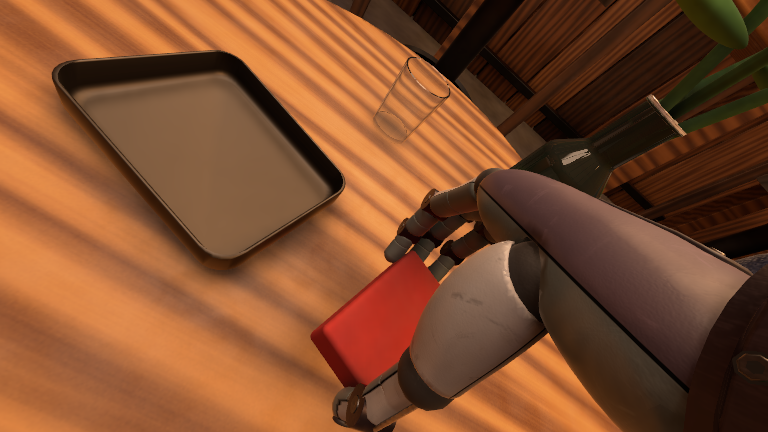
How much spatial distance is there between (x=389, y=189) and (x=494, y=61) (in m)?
2.19

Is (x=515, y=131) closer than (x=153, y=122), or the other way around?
(x=153, y=122)

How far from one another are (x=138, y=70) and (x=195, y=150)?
7.6cm

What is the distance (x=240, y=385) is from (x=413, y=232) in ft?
0.49

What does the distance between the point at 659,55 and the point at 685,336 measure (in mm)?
2668

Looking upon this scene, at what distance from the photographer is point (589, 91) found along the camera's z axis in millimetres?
2069

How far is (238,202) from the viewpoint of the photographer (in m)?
0.24

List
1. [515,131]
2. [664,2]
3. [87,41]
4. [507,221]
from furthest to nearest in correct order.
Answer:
[515,131], [664,2], [87,41], [507,221]

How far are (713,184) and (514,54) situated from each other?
54.90 inches

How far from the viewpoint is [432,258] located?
0.33 metres

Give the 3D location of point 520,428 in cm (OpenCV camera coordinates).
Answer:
(13.4, 20.9, 28.2)

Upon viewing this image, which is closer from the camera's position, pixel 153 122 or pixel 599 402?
pixel 599 402

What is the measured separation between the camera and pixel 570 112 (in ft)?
7.21

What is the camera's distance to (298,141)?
0.954ft

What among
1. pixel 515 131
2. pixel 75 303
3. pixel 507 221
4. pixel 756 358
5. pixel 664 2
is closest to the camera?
pixel 756 358

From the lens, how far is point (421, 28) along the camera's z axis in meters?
2.14

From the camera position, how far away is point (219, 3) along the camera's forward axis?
34.5cm

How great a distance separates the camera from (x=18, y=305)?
0.15 meters

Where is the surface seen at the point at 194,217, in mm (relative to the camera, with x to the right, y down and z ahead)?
(-141, 1, 214)

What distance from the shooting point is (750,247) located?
3.234ft

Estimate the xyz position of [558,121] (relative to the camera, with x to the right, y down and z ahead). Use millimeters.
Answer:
(1342, -727, 2209)

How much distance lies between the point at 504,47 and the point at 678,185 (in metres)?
1.80
